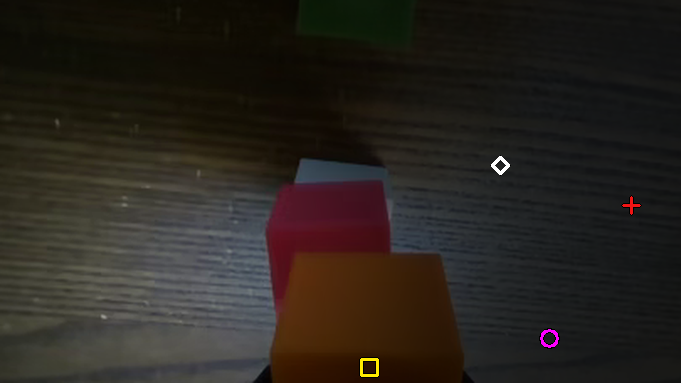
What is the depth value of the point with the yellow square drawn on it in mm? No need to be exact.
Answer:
77 mm
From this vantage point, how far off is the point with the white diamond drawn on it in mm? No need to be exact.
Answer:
162 mm
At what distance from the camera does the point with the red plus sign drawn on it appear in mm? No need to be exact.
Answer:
166 mm
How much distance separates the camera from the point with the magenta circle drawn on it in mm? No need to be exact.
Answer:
182 mm
